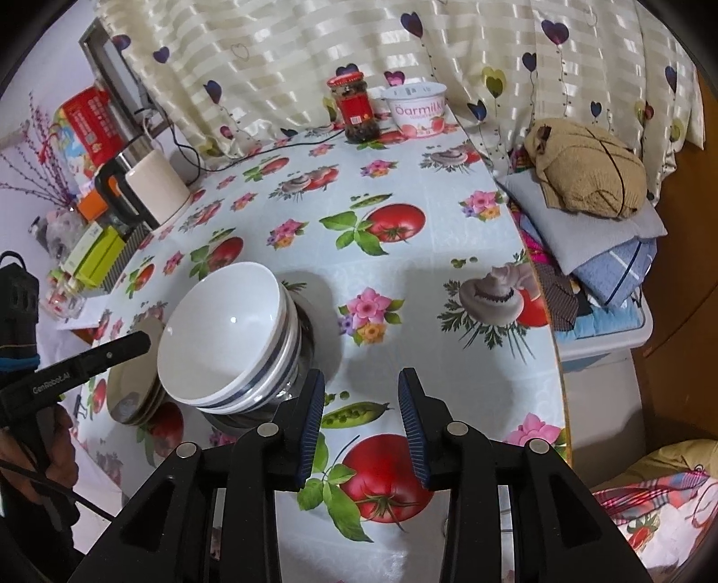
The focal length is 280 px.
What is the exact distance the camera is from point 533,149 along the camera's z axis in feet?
1.40

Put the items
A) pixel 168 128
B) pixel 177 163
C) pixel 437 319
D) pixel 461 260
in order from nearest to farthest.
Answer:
pixel 437 319 → pixel 461 260 → pixel 168 128 → pixel 177 163

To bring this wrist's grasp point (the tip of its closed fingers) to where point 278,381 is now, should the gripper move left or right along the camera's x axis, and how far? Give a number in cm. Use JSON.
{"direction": "left", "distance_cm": 5.0}

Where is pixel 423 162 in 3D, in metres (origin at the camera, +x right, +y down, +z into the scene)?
(0.094, -0.208, 0.355)

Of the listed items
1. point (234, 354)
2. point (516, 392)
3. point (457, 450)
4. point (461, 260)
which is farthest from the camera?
point (461, 260)

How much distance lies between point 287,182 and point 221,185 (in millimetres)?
240

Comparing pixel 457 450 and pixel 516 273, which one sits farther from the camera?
pixel 516 273

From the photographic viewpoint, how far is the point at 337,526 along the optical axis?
149 millimetres

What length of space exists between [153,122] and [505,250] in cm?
93.2

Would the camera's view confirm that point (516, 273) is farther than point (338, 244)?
No

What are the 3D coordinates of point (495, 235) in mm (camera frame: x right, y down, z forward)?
(136, -70, 245)

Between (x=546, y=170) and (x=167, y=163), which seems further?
(x=167, y=163)

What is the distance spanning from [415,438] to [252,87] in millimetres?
651

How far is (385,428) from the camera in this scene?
18.3cm

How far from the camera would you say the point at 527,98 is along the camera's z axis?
1.219 ft

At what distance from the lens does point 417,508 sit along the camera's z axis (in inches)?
5.69

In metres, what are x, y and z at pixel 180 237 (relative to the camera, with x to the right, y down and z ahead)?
(-0.354, -0.135, 0.455)

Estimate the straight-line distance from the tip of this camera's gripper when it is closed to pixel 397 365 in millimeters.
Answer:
84

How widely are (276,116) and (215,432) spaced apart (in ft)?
2.06

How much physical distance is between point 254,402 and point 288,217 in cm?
28.0

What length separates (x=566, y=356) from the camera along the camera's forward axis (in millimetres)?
456

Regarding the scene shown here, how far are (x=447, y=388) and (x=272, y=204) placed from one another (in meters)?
0.36

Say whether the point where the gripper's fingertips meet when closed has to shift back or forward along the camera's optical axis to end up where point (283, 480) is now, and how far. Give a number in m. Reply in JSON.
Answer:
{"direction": "back", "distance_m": 0.064}

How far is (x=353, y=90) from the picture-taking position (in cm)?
35.3

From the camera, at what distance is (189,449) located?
63 mm

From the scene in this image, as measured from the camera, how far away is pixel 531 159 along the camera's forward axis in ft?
1.50

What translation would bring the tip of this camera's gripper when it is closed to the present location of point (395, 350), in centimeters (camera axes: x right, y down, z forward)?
(2.8, -0.1, 8.5)
